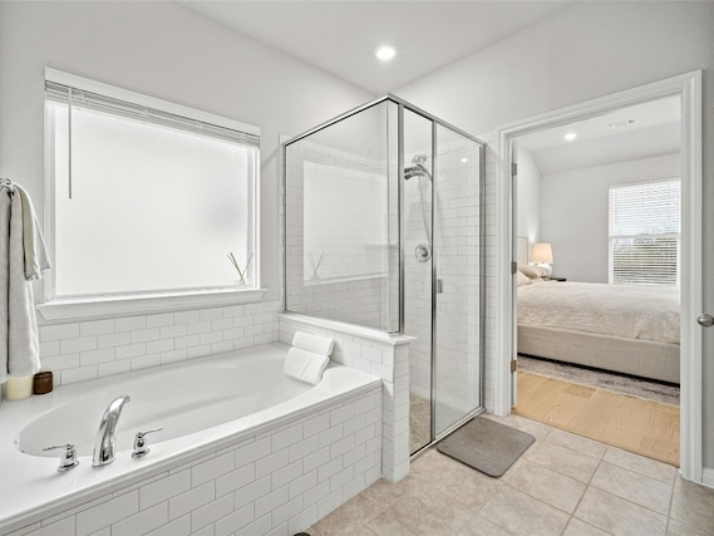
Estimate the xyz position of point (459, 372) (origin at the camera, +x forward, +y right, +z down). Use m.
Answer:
(2.59, 0.74, 0.75)

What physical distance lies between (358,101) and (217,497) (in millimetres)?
3147

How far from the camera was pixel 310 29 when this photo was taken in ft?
8.15

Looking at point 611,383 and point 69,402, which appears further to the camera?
point 611,383

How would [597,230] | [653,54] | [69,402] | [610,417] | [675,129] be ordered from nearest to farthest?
[69,402]
[653,54]
[610,417]
[675,129]
[597,230]

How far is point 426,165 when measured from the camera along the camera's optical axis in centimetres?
238

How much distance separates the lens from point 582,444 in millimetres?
2299

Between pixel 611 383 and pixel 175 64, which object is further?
pixel 611 383

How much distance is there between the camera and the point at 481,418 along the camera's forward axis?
2.62 metres

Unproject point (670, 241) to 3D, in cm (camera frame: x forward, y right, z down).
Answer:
(574, 489, -41)

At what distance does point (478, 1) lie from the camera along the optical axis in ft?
7.42

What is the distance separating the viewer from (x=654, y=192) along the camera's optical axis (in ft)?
19.3

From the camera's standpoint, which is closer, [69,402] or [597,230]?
[69,402]

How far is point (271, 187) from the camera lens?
2.66 metres

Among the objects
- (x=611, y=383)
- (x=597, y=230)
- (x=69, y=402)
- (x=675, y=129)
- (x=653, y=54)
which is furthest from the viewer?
(x=597, y=230)

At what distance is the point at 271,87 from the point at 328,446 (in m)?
2.45

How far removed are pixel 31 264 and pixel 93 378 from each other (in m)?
0.95

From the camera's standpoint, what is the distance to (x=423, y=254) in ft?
7.60

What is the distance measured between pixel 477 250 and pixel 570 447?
139 cm

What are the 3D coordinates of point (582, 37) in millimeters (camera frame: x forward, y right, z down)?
(2285, 1413, -1448)

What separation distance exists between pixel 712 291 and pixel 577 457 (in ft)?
3.78

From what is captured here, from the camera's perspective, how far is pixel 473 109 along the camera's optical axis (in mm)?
2807

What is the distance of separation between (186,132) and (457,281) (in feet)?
6.86
